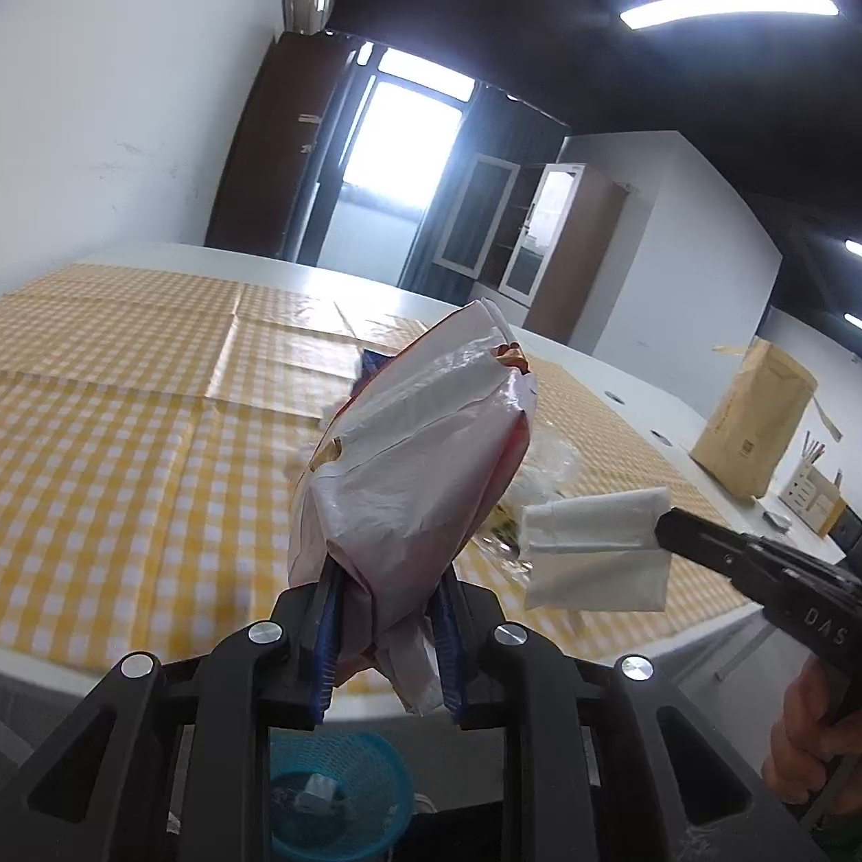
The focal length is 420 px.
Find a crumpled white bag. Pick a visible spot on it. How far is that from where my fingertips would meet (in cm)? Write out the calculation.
Where the fingertips would meet: pixel (384, 565), depth: about 13.1 cm
Crumpled white bag: pixel (414, 467), depth: about 10.0 cm
Ahead = object depth - fingertip depth = 10.0 - 13.1 = -3.1 cm
Right of the fingertips: about 0.7 cm
Down from the fingertips: about -3.2 cm
Distance = sqrt(ahead^2 + right^2 + down^2) = sqrt((-3.1)^2 + 0.7^2 + (-3.2)^2) = 4.5 cm
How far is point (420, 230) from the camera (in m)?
3.15
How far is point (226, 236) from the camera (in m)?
2.08
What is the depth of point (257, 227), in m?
2.09
